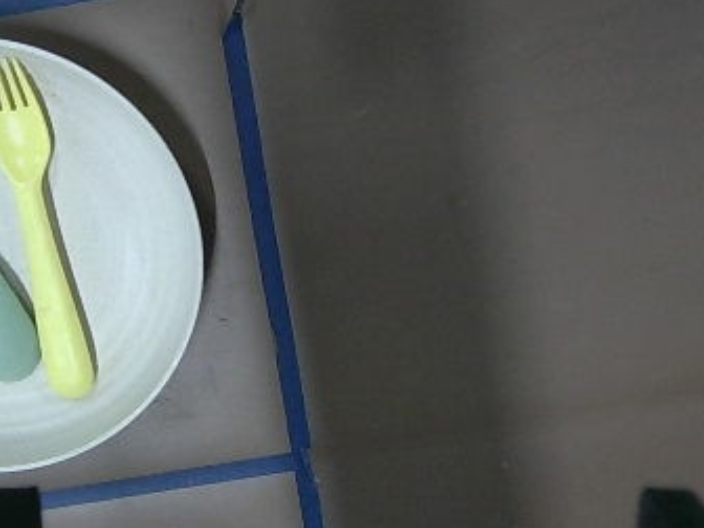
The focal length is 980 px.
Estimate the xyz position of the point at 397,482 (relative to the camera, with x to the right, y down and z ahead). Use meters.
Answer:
(0.022, 0.109, 0.504)

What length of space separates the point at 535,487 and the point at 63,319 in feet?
0.815

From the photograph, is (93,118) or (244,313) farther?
(244,313)

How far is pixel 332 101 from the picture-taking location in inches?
17.43

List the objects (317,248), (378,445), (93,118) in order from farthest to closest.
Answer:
(378,445)
(317,248)
(93,118)

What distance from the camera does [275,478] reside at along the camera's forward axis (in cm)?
49.7

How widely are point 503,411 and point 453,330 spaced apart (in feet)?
0.165

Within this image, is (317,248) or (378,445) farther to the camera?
(378,445)

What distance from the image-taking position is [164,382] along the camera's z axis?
44.7 cm

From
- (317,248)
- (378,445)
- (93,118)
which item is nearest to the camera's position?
(93,118)

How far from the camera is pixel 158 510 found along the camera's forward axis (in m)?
0.497

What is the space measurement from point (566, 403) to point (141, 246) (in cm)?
22.1

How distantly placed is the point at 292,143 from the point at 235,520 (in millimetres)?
196

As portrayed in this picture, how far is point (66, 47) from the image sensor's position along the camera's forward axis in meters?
0.425

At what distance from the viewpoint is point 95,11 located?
16.56 inches

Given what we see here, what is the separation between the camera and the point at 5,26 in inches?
16.49

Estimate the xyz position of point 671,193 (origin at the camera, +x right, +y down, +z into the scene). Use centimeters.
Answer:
(14.7, -3.3, 47.1)

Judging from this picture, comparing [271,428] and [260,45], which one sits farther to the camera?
[271,428]

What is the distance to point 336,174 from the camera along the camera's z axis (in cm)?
45.3

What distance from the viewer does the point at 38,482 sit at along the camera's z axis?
487mm

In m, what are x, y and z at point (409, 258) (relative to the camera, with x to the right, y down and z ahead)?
(0.027, -0.003, 0.469)

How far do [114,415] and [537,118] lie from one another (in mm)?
241

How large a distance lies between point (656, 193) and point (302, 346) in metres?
0.180
